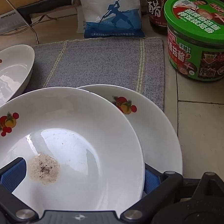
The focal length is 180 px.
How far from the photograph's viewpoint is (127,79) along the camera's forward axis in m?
0.244

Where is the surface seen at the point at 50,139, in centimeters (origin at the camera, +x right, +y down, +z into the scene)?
(-5.8, 2.6, 16.6)

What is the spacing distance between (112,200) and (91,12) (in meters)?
0.296

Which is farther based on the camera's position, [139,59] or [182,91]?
[139,59]

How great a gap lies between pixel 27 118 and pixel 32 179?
0.202 feet

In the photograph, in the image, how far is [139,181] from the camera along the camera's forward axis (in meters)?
0.111

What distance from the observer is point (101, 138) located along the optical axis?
151mm

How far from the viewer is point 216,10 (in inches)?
7.00

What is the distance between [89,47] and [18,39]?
0.231 meters

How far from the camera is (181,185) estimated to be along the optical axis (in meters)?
0.085

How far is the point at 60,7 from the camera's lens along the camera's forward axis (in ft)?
0.992

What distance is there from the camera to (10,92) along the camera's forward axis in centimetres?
27.8

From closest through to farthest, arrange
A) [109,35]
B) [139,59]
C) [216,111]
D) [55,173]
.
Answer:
[55,173], [216,111], [139,59], [109,35]

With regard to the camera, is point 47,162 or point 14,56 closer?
point 47,162

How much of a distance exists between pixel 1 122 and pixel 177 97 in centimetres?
20.3

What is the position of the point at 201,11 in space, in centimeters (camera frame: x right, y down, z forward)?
(11.6, -12.2, 18.0)

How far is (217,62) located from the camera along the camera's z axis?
0.187 m

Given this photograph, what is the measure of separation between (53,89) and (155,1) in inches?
8.14

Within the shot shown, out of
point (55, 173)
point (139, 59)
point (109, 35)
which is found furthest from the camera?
point (109, 35)

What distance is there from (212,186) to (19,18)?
42.4 centimetres

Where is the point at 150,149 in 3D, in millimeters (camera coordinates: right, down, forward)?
(35, 33, 159)

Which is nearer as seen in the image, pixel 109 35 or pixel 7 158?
pixel 7 158

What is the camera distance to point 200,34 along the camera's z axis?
16.4 centimetres
